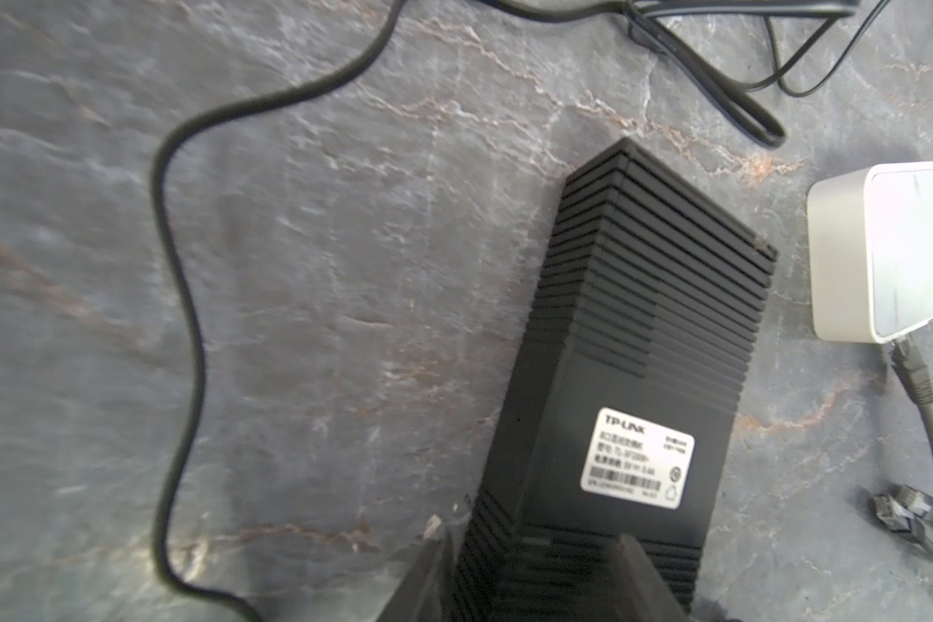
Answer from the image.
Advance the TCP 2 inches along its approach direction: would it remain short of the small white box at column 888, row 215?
yep
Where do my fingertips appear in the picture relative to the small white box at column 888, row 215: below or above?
below
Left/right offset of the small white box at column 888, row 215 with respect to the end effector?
155 millimetres right
